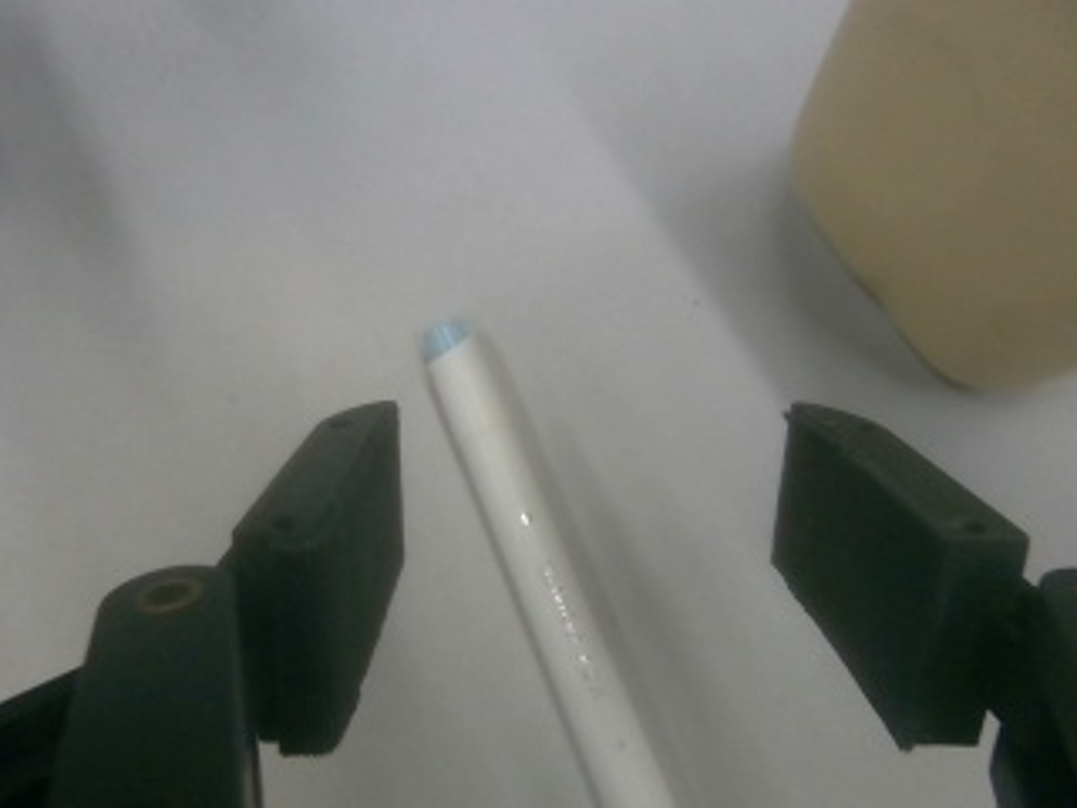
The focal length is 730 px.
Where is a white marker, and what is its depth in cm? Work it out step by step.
Position in the image: (600, 718)
Edge pixels: (508, 585), (568, 561)
Apparent size = √((568 - 508)² + (585 - 561)²) = 65 px
Physical size ≈ 1.4 cm
Depth = focal length · physical size / apparent size = 730 · 1.4 / 65 = 15.7 cm
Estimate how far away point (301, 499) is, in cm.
7.5
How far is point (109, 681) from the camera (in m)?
0.056
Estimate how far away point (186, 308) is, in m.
0.178
